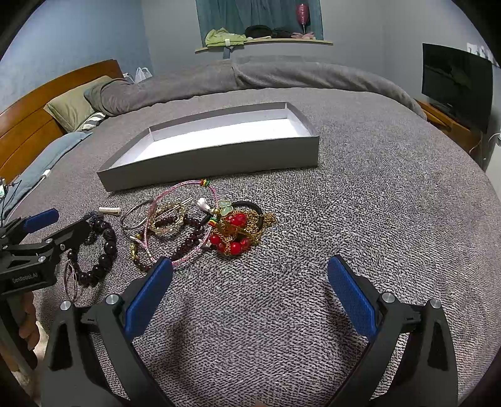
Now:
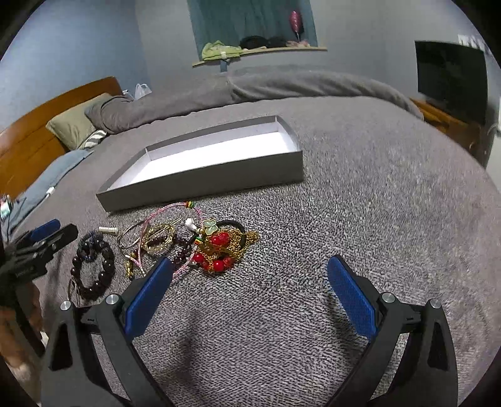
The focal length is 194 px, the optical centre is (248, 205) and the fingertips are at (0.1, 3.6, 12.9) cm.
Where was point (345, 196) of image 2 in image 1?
[360, 184]
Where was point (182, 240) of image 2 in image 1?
[193, 220]
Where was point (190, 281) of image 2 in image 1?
[203, 265]
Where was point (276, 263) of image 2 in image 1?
[295, 246]
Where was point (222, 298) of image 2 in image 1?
[239, 283]
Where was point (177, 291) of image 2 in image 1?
[189, 275]
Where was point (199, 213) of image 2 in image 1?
[214, 192]
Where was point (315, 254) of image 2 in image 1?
[333, 238]
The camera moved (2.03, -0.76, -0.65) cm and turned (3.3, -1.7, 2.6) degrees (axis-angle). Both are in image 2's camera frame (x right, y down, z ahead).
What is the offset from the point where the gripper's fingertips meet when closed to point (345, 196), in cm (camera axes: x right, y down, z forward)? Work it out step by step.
In image 1: (360, 184)
Lens distortion: too large to triangulate
Estimated depth ≈ 17.6 cm
Right of the camera ≈ 9.8 cm
Down from the camera ≈ -0.9 cm
From the fingertips = (right, down, depth) - fingertips = (9.8, -0.9, 17.6) - (0.1, 3.6, 12.9) = (9.7, -4.5, 4.7) cm
Between the fingers? no
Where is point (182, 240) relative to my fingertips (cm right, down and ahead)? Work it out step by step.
In image 1: (193, 220)
Lens distortion: too large to triangulate
Estimated depth ≈ 17.4 cm
Right of the camera ≈ -6.3 cm
Down from the camera ≈ 3.3 cm
From the fingertips = (right, down, depth) - fingertips = (-6.3, 3.3, 17.4) - (0.1, 3.6, 12.9) = (-6.4, -0.3, 4.5) cm
Between the fingers? no
